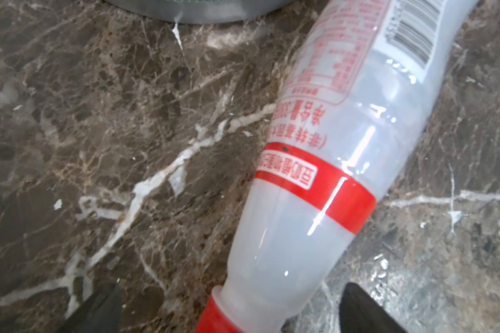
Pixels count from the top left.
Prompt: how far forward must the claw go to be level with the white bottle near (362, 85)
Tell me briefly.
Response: 0.025 meters along the approach axis.

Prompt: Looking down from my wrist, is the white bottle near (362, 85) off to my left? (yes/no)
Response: no

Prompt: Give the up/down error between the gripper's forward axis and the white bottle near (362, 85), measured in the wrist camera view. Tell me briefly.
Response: A correction of 0.067 meters up.

